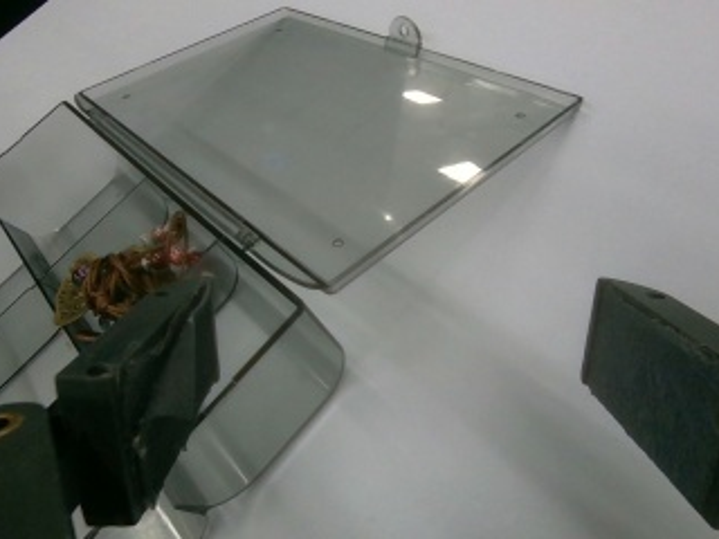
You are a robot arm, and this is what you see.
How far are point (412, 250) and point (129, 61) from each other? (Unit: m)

~0.255 metres

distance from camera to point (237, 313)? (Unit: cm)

Somewhere near 18.3 centimetres.

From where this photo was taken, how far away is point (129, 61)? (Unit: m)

Maybe 0.315 metres.

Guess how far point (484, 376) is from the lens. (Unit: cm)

The camera is 14.5 centimetres from point (484, 376).

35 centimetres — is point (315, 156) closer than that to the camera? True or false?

True

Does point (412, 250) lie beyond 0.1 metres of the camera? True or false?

True

